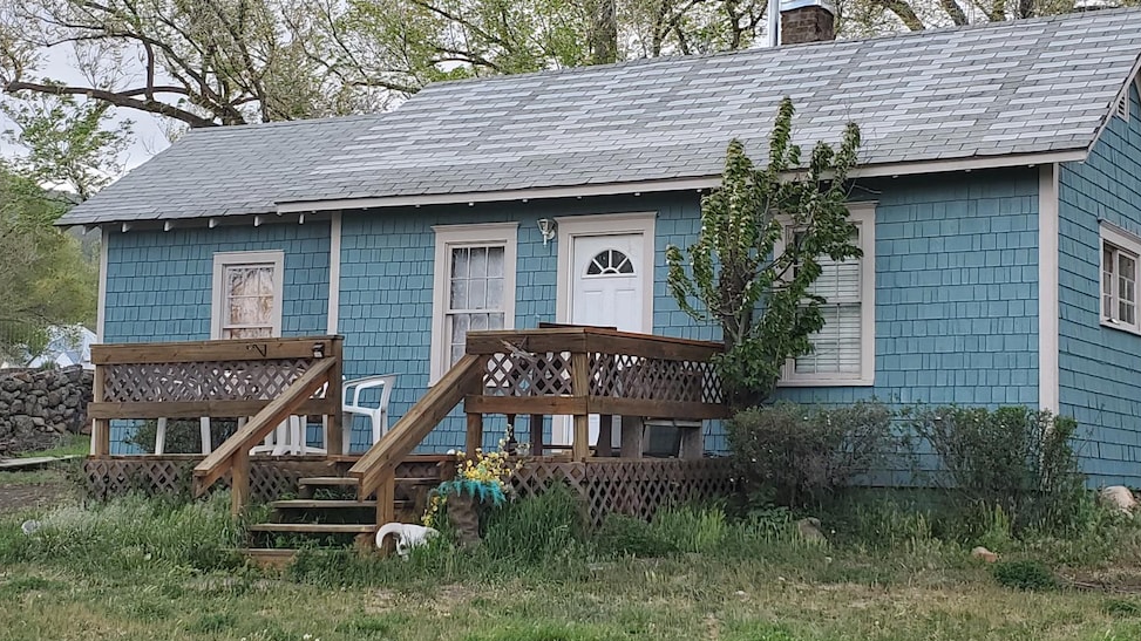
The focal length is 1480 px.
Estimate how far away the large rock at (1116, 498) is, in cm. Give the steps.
Endpoints: (1101, 490), (1135, 507)
True size ≈ 32.3 cm
Size in pixels = √((1135 - 1101)² + (507 - 490)²) = 38 px
Distance = focal length × true size / size in pixels = 1480 × 32.3 / 38 = 1258.0 cm
